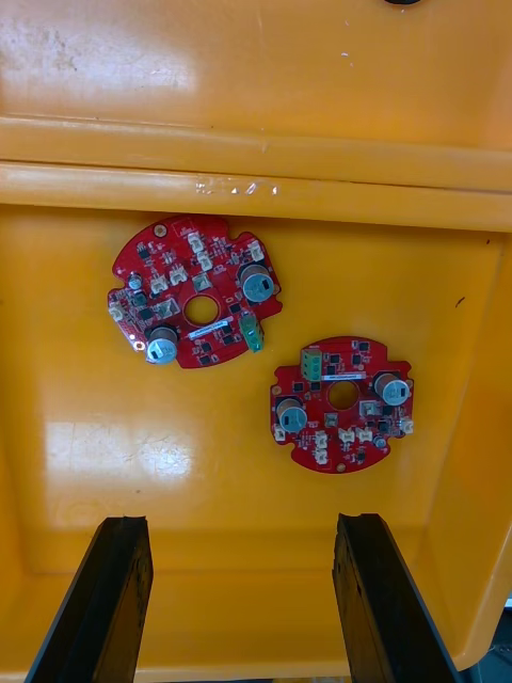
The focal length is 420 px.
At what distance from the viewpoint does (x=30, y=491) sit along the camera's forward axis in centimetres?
28.4

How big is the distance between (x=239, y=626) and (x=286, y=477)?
109 mm

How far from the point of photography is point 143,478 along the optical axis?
11.21 inches

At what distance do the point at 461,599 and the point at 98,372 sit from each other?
0.282m

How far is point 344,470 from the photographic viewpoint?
273mm

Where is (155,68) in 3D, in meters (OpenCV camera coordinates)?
(-0.044, -0.126, 0.200)

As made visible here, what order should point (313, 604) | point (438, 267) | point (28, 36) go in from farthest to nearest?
point (313, 604), point (438, 267), point (28, 36)

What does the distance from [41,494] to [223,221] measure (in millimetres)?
223

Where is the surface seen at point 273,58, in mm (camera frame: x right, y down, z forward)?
(13, -132, 201)

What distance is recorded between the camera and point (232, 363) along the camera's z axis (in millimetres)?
257

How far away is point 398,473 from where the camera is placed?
0.970ft

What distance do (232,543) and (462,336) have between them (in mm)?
218

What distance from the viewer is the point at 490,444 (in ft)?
0.822

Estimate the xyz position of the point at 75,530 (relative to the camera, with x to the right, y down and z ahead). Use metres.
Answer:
(-0.123, 0.143, 0.298)

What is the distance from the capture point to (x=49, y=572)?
311mm

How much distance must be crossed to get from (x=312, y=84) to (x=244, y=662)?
1.135 ft

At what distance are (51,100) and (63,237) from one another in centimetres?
6.6

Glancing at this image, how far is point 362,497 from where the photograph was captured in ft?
0.988

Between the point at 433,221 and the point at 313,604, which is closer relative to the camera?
the point at 433,221

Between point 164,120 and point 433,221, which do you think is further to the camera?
point 164,120

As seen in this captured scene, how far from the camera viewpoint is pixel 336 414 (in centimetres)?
26.3

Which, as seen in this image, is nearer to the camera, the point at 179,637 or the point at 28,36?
the point at 28,36

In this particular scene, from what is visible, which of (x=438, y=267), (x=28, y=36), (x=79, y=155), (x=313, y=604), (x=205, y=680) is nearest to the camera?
(x=79, y=155)
